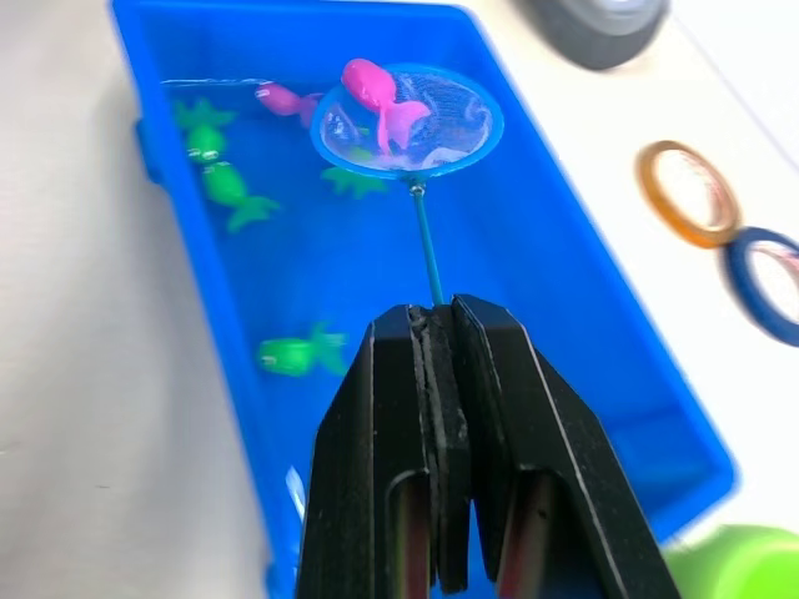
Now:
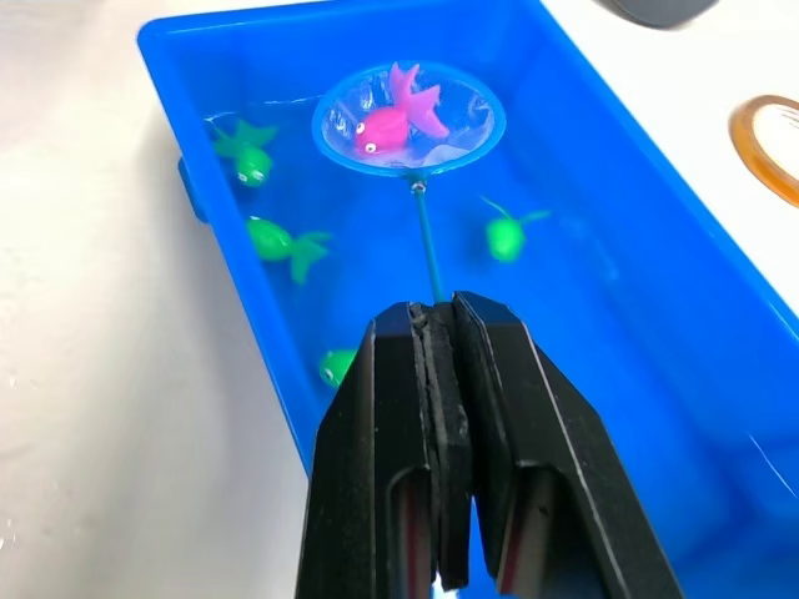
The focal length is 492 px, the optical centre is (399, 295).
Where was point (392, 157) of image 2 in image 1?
moved
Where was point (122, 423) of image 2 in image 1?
[55, 359]
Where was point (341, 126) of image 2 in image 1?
moved
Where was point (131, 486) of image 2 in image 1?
[58, 416]
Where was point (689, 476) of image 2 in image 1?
hidden
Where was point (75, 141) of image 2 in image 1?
[29, 89]
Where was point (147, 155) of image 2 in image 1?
[103, 113]
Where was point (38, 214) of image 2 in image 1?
out of view
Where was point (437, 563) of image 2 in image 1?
on the gripper
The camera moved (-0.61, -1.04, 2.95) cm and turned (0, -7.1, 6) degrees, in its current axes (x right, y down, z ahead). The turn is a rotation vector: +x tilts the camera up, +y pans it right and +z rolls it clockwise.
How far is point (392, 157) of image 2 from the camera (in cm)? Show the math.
In image 1: it moved, so can't triangulate
Depth ≈ 19.1 cm
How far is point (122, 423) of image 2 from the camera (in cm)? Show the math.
In image 1: (55, 359)
Lens distortion: small
Corrected for the turn = (55, 359) rotated by (0, 7.1, -6) degrees = (147, 384)
Shift in y = 384 - 423 = -39 px
Pixels from centre = 384 - 295 = 89 px
Depth = (focal length × move down - pixels from centre × move ahead) / shift = (492 × (-1.04) - 89 × 2.95) / (-39) = (-511.68 - 262.55) / (-39) = -774.23 / (-39) = 19.9 cm
